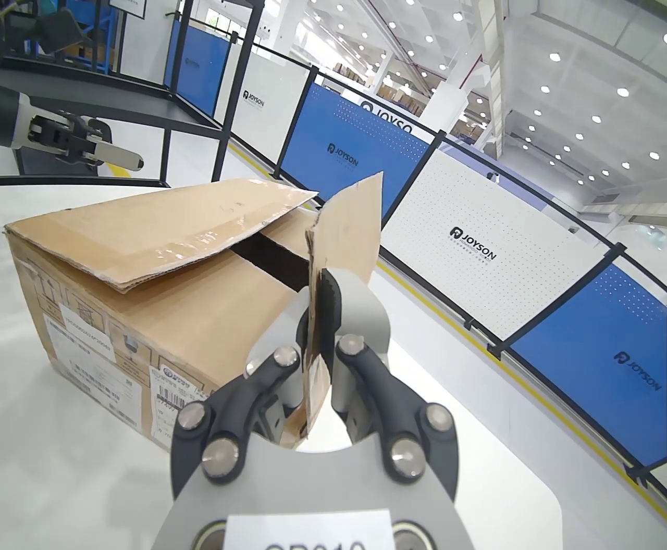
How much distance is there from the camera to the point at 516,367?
2.010 m

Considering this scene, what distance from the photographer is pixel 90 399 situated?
0.765 ft

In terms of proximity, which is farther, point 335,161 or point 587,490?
point 335,161

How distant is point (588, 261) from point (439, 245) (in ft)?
3.380

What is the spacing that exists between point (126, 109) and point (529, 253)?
7.938 feet

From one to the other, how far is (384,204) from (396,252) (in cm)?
48.5

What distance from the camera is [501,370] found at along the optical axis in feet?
6.177

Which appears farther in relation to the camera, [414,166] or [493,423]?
[414,166]

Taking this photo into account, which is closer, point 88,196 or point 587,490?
point 88,196

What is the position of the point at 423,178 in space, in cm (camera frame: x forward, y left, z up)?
(219.2, -86.0, 86.9)

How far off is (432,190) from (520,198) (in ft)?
2.165

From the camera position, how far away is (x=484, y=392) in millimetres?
1603

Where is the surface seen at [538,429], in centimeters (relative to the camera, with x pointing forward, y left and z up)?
(156.2, -138.2, -98.2)

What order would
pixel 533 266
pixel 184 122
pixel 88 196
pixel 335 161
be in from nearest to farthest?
pixel 88 196 → pixel 184 122 → pixel 533 266 → pixel 335 161

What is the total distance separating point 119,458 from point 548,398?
8.827 ft

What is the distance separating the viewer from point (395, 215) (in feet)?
7.947

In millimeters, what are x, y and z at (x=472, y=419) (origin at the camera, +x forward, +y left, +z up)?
(435, -257, -248)

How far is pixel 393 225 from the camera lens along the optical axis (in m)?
2.460

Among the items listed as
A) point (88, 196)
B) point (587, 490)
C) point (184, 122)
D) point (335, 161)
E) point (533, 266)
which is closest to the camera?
point (88, 196)

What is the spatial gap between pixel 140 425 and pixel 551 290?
2.473 m

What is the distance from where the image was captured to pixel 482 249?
6.735 feet

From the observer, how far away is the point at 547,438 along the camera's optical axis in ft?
5.043

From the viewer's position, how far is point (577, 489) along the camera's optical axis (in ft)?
4.279
